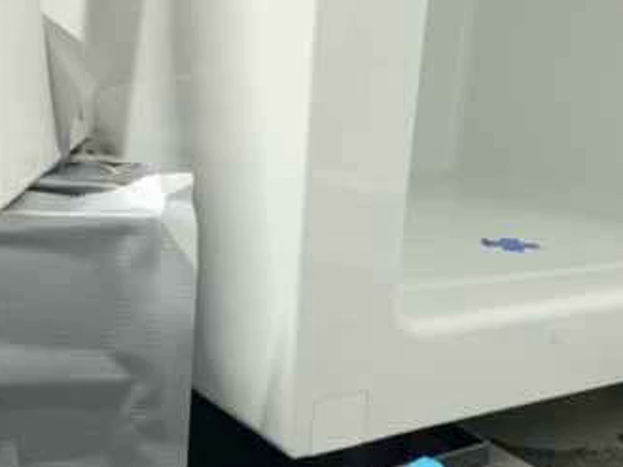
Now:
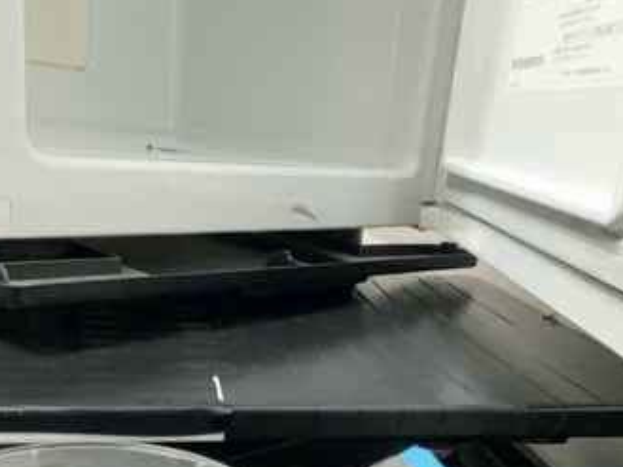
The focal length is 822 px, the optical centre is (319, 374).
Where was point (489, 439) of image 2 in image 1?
out of view
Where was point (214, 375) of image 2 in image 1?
out of view
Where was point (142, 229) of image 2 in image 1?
[521, 399]
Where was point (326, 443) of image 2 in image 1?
out of view
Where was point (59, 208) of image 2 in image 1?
[425, 391]
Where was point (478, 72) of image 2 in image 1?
out of view
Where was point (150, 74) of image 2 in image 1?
[427, 110]
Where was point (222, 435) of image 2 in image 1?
out of view
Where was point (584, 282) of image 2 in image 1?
out of view
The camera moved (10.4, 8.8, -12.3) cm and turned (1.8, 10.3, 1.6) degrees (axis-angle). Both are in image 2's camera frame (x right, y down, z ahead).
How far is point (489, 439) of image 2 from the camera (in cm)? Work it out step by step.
Same point in image 1: out of view, so can't triangulate
Estimated depth ≈ 32.4 cm
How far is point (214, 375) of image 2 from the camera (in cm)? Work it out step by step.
Same point in image 1: out of view, so can't triangulate
Estimated depth ≈ 33.3 cm
